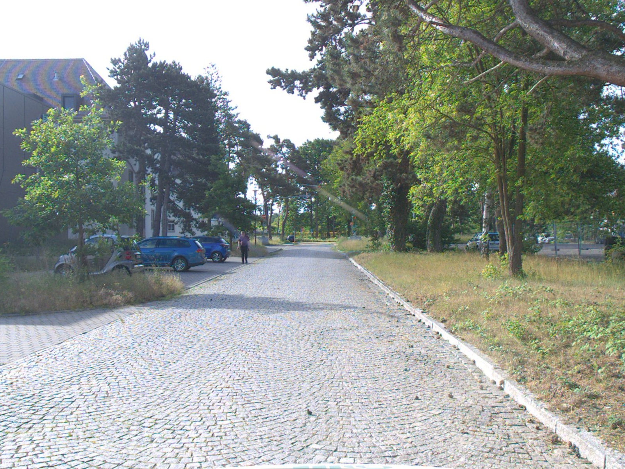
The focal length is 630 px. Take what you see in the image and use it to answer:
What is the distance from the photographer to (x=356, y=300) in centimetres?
1506

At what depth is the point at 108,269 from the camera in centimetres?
1820

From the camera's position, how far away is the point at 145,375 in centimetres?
689

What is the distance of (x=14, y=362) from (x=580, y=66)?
29.1 feet

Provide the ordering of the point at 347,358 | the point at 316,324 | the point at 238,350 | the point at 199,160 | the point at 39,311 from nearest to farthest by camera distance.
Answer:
the point at 347,358 → the point at 238,350 → the point at 316,324 → the point at 39,311 → the point at 199,160

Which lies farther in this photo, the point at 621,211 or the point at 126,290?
the point at 621,211

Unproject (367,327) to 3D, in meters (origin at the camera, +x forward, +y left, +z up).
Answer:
(10.63, -0.93, -1.49)

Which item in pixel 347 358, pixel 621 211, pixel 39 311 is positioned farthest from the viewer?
pixel 621 211

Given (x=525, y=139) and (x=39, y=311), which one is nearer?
(x=39, y=311)

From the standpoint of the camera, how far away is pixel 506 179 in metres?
16.7

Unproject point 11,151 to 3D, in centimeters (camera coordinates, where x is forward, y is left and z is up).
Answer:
(3886, 1860, 486)

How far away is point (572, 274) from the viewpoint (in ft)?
57.6

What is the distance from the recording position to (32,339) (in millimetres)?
9559

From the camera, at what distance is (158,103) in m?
53.5

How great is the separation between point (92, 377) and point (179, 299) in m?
9.04

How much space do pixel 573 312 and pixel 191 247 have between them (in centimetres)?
2039

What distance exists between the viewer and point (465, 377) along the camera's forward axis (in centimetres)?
705

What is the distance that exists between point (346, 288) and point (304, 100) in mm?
18350

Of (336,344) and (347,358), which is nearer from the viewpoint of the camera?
(347,358)

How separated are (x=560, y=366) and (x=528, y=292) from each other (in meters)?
6.31

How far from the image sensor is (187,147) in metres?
54.9

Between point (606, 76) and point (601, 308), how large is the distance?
11.1ft

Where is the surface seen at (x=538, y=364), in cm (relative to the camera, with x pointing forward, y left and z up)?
(685, -245, -135)
